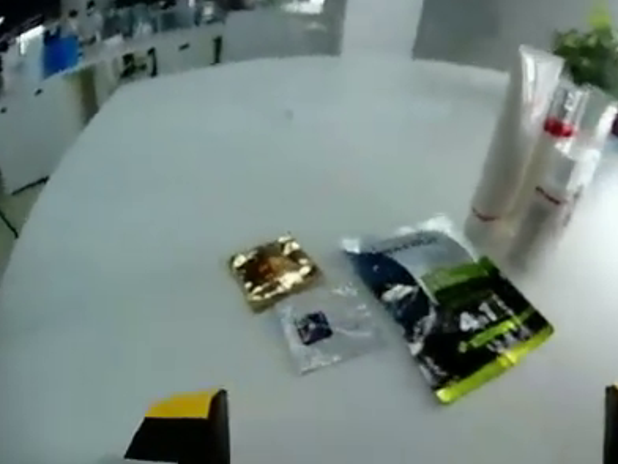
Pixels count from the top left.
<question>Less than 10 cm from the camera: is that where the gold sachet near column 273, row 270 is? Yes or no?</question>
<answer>no</answer>
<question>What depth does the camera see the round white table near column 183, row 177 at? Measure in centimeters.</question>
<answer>~39.4 cm</answer>
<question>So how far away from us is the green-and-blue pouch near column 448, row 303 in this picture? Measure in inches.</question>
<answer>~9.0 in</answer>
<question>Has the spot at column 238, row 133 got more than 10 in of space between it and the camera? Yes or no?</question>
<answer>yes</answer>
